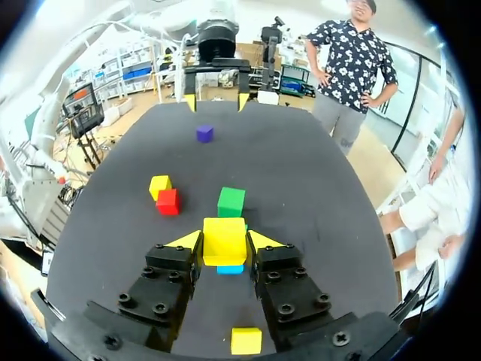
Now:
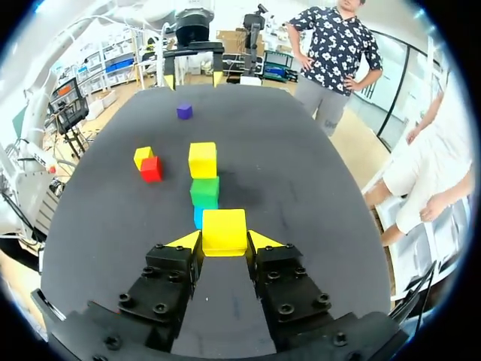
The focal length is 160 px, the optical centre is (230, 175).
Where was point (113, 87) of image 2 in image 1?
[130, 95]
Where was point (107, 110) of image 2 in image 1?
[123, 118]
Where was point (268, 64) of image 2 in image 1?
[285, 78]
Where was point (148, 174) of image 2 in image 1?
[165, 208]
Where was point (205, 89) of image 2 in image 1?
[227, 110]
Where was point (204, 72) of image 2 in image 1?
[221, 85]
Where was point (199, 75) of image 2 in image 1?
[216, 88]
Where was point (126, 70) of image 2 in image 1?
[144, 78]
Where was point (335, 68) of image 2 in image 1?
[352, 84]
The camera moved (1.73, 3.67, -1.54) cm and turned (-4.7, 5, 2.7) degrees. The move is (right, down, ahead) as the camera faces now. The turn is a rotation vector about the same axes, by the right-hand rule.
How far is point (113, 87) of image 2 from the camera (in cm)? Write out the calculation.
Same point in image 1: (130, 95)
Lens distortion: too large to triangulate
Estimated depth ~ 296.4 cm
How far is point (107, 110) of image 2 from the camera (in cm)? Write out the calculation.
Same point in image 1: (123, 118)
Lens distortion: too large to triangulate
Estimated depth ~ 204.6 cm
